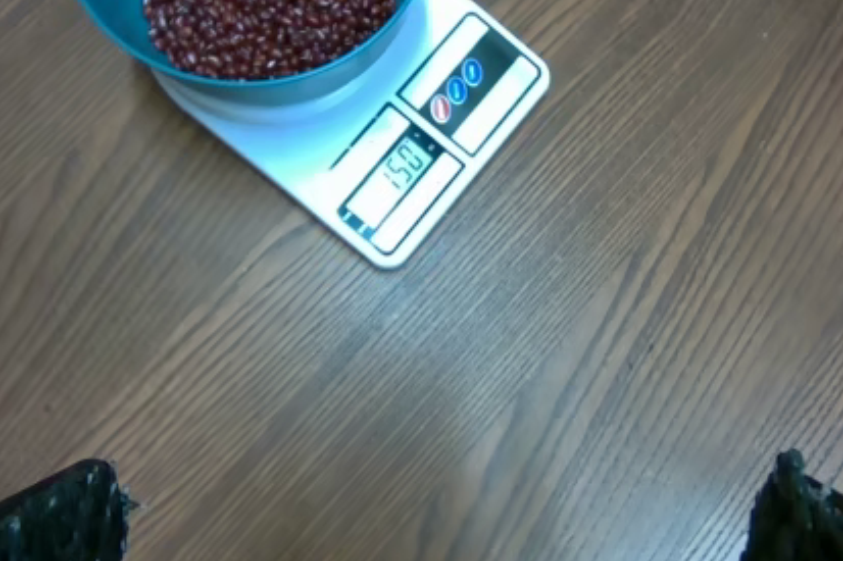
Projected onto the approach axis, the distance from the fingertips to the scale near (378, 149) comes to 11.2 in.
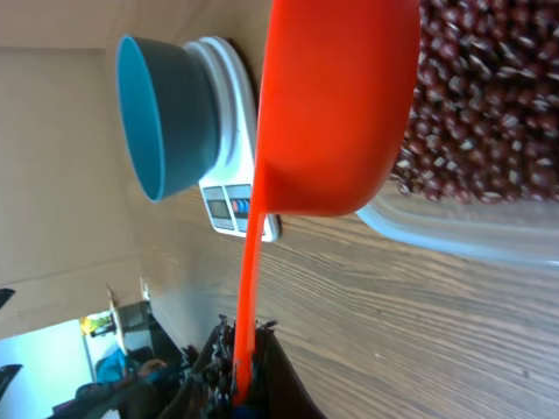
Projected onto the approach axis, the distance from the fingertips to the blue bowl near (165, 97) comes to 10.1 in.
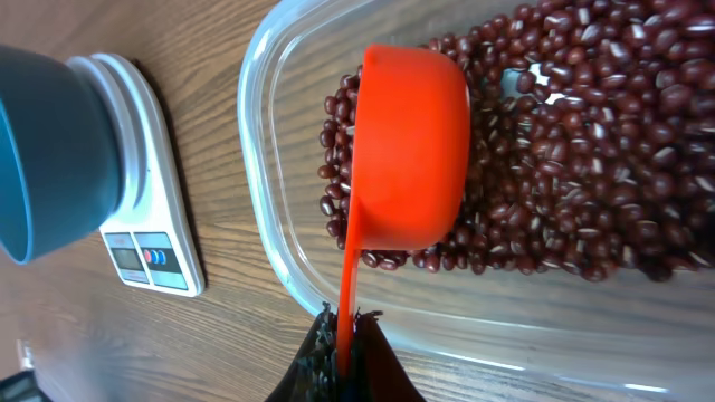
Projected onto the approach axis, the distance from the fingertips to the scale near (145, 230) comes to 8.2 in.
